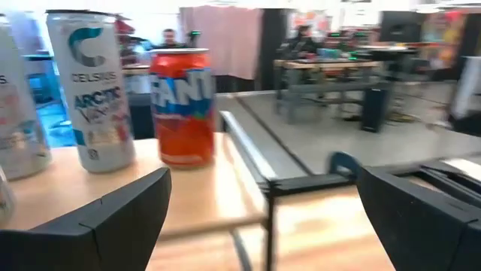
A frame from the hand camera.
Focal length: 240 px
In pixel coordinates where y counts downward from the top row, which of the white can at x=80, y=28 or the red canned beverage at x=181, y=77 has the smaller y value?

the white can

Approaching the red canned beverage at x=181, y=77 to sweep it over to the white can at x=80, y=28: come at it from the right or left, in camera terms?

right

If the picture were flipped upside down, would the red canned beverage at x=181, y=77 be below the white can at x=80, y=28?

no

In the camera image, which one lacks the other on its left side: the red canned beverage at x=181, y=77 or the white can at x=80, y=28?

the white can

